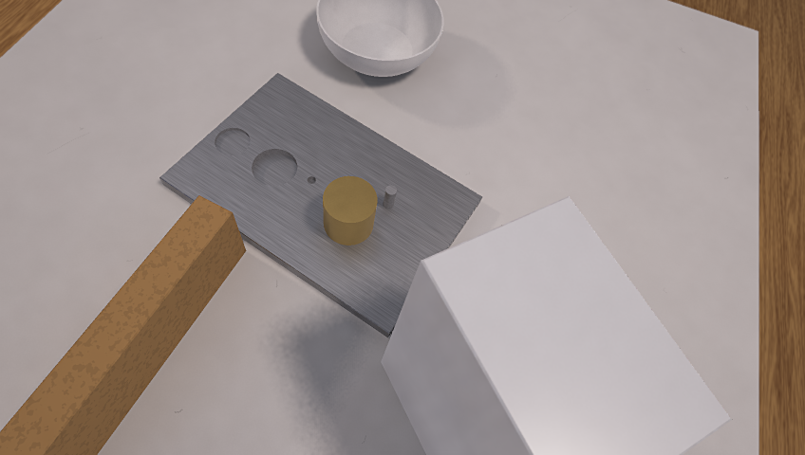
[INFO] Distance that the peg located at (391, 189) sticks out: 2.1 centimeters
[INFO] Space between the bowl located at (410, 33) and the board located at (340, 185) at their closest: 3.7 centimeters
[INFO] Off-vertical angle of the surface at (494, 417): 0 degrees
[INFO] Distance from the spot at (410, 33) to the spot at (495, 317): 36.7 centimeters
